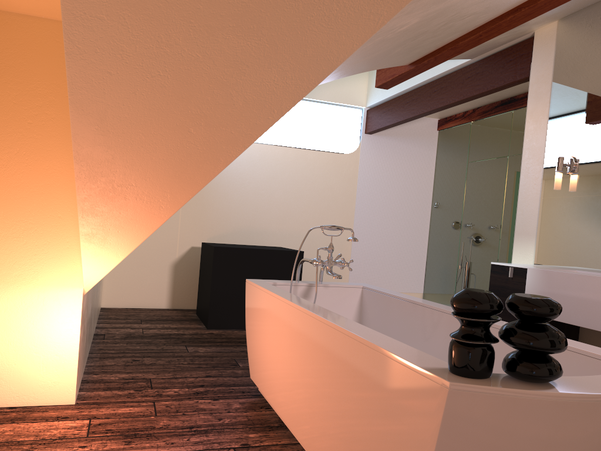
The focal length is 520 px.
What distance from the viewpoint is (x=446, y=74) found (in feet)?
16.1

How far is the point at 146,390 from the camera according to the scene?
2.97 m

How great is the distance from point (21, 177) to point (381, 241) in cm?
465

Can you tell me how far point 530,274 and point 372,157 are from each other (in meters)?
3.68

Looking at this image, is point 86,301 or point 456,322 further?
point 86,301

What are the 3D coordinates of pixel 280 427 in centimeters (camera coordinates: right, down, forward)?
(-10, 90, 257)

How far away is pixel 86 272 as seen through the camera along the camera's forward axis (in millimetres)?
2479

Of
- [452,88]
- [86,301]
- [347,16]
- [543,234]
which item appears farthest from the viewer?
[452,88]

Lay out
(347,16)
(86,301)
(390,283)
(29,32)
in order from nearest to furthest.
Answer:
(347,16), (29,32), (86,301), (390,283)

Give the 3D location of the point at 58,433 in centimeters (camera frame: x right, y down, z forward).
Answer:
(-108, 83, 232)

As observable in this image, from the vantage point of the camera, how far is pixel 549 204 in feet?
11.4

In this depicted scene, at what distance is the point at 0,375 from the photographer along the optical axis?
2.55 m

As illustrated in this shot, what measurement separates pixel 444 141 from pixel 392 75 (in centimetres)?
326

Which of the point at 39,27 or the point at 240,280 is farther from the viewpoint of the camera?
the point at 240,280

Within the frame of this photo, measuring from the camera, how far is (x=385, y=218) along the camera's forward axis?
6510mm

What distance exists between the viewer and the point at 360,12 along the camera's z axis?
4.24 ft

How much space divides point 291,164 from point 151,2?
16.1ft

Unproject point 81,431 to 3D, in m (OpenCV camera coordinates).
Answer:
(-0.99, 0.84, 2.36)

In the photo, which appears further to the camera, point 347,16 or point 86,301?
point 86,301

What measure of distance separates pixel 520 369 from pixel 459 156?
539 cm

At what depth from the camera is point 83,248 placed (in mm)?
2254

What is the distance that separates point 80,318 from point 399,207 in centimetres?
466

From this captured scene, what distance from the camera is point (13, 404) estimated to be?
2.59 m
